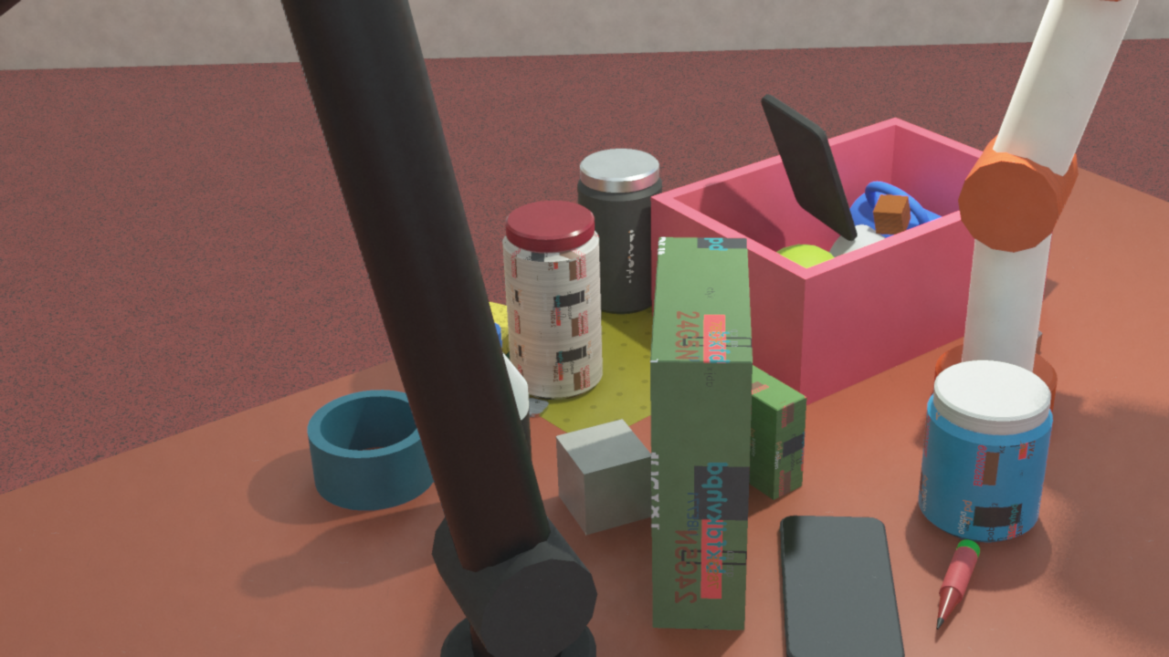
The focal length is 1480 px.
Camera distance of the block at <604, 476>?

3.5 ft or so.

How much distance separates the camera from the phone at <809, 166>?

Depth: 4.2 ft.

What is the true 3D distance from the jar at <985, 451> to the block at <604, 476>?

They're about 0.9 ft apart.

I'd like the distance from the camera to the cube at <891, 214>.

The cube at <891, 214> sits about 4.3 ft away.

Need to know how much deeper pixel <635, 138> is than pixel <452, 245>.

About 8.8 ft.

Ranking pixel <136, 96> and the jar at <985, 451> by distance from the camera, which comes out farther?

That's pixel <136, 96>.

